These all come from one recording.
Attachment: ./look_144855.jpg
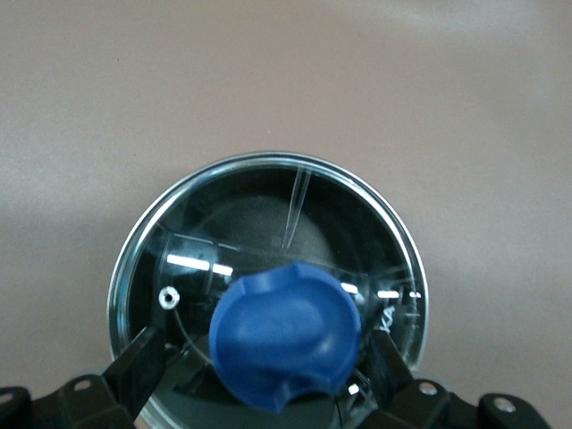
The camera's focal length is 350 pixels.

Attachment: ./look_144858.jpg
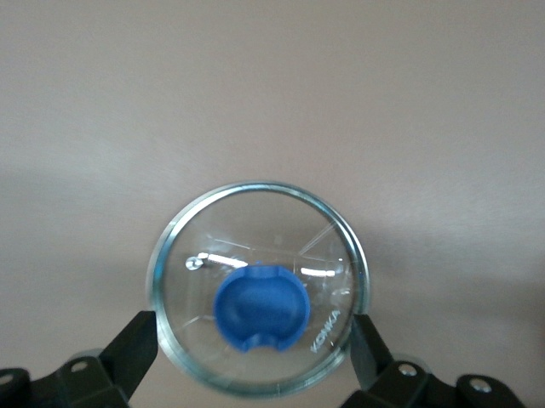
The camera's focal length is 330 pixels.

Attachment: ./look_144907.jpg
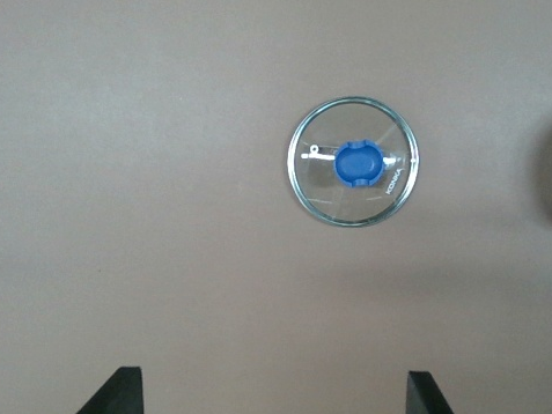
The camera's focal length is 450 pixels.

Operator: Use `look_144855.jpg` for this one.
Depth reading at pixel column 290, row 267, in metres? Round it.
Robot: Approximately 0.14 meters.
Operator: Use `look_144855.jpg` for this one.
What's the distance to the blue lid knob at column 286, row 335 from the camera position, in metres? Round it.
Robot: Approximately 0.14 meters.
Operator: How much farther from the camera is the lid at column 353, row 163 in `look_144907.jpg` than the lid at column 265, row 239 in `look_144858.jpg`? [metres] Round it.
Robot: 0.28 meters.
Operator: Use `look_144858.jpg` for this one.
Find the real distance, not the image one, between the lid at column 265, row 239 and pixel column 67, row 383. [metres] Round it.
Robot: Approximately 0.18 meters.
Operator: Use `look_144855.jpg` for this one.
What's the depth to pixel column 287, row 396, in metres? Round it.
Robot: Approximately 0.14 meters.
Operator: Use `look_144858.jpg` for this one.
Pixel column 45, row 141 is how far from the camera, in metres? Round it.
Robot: Approximately 0.26 meters.
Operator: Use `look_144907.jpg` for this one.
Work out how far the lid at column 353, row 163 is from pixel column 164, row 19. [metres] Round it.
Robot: Approximately 0.30 meters.
